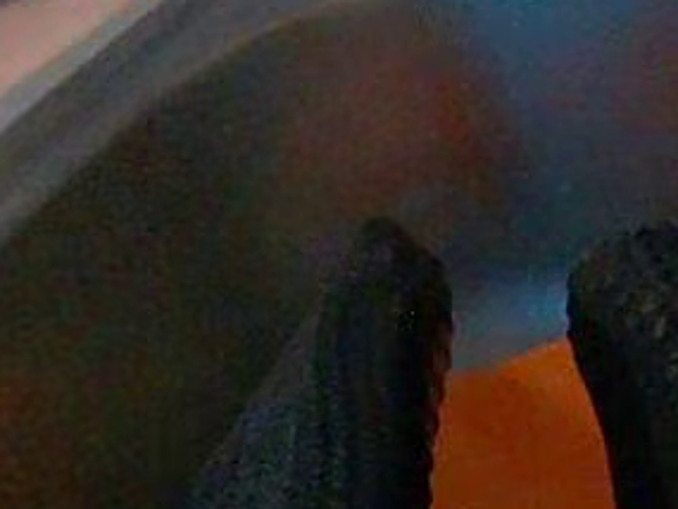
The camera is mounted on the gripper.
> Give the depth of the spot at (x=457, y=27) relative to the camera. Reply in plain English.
The estimated depth of the spot at (x=457, y=27) from the camera is 342 mm.
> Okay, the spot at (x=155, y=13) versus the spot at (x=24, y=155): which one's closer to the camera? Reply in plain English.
For the spot at (x=155, y=13) versus the spot at (x=24, y=155), closer to the camera is the spot at (x=24, y=155).
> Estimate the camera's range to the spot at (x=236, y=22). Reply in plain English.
Judging by eye, the spot at (x=236, y=22) is 352 mm from the camera.
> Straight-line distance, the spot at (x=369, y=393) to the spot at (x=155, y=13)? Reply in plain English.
As the crow flies, the spot at (x=369, y=393) to the spot at (x=155, y=13) is 329 mm.
